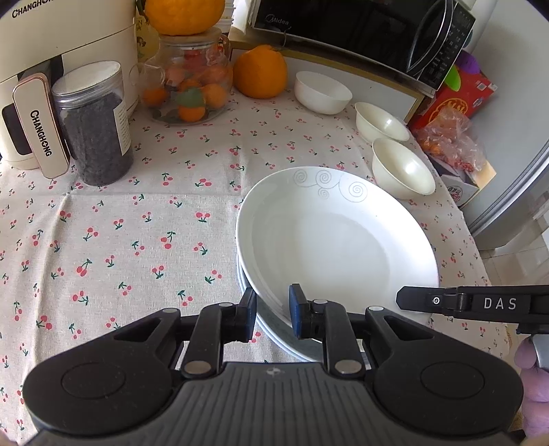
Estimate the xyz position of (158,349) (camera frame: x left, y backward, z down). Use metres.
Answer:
(0.035, -0.066, 0.036)

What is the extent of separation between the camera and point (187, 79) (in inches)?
10.88

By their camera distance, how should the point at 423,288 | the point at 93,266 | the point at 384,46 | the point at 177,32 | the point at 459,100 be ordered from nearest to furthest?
1. the point at 423,288
2. the point at 93,266
3. the point at 177,32
4. the point at 384,46
5. the point at 459,100

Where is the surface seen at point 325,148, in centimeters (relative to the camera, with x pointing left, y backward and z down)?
(-8.0, -36.2, -12.6)

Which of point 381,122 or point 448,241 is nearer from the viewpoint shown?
point 448,241

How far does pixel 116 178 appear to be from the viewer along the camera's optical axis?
0.789 feet

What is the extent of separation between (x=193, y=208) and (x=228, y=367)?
0.675 feet

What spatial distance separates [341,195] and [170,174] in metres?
0.18

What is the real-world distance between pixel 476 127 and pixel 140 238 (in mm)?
1054

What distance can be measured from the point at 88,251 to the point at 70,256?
2.1 cm

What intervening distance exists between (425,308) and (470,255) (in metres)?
0.28

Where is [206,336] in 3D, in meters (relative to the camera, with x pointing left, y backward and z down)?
(0.021, -0.074, 0.033)

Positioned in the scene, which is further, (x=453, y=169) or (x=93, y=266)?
(x=453, y=169)

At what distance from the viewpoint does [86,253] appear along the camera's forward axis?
19.1 centimetres

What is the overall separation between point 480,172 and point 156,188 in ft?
3.19

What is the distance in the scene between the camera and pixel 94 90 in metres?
0.15

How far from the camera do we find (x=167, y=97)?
283mm

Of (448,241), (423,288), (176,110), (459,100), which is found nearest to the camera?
(423,288)

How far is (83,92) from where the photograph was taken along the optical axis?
0.14 m

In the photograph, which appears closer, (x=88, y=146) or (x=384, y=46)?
(x=88, y=146)

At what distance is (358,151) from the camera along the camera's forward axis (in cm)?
38.4

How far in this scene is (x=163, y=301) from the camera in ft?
0.62

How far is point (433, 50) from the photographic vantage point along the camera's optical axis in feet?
1.16
